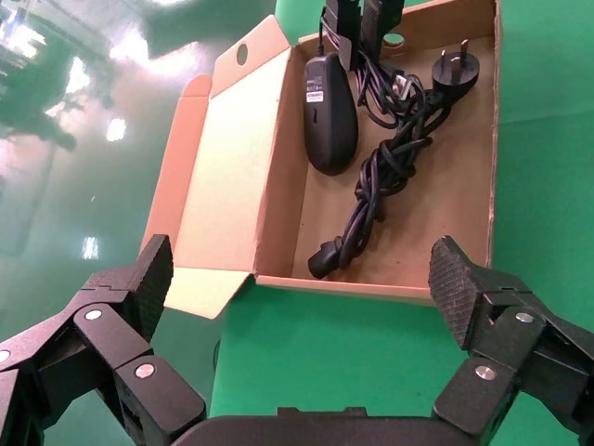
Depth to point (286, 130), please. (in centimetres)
39.1 cm

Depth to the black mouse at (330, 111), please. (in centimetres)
36.4 cm

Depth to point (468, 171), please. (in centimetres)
32.8 cm

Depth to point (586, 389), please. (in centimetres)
9.8 cm

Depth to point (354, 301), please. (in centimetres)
35.0 cm

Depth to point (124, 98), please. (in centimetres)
195.6 cm

